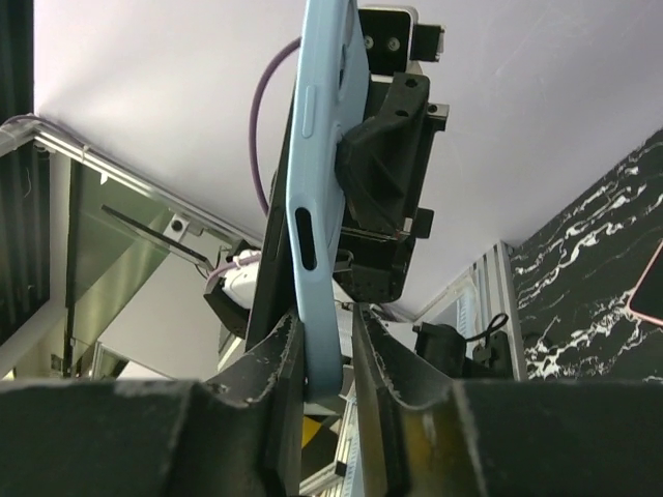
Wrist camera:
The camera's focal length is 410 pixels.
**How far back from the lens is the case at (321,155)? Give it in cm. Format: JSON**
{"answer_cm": 12.8}

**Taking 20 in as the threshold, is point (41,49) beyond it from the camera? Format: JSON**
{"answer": true}

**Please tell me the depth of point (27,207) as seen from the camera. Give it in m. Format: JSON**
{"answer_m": 2.875}

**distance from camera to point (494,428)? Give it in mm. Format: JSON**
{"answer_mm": 33}

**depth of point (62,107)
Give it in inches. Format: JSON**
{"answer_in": 31.1}

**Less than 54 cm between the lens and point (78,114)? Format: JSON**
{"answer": false}

